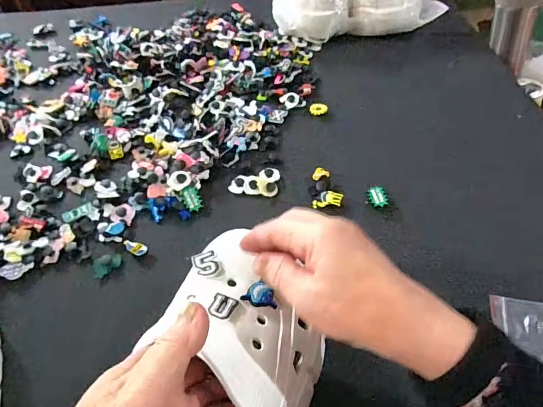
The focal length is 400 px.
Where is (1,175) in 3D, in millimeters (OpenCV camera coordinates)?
(-329, -34, 543)

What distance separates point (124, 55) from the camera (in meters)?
0.659

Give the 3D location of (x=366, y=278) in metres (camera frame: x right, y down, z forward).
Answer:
(0.052, 0.041, 0.215)

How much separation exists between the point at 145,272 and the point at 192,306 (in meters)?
0.211

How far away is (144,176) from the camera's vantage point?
48.8 cm

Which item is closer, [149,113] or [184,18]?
[149,113]

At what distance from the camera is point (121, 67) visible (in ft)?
2.145

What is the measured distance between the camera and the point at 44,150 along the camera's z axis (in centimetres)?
57.3

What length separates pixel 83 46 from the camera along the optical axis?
76.8cm

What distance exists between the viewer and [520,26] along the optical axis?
2.011 ft

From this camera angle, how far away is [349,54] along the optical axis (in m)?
0.688

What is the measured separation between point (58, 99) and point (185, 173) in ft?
0.950

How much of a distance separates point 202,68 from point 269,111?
16.0 centimetres

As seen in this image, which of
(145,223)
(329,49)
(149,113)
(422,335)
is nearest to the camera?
(422,335)

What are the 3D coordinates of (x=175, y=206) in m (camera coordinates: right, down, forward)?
(-0.106, 0.004, 0.472)

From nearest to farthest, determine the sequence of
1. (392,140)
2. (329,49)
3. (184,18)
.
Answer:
(392,140) → (329,49) → (184,18)

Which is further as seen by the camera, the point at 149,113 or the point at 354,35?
the point at 354,35

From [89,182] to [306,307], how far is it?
387mm

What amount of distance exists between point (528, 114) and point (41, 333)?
2.070 ft

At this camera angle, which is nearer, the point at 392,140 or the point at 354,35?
the point at 392,140

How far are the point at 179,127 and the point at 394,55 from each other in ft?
1.272

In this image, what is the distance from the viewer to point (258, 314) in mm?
290

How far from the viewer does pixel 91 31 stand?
2.626 feet
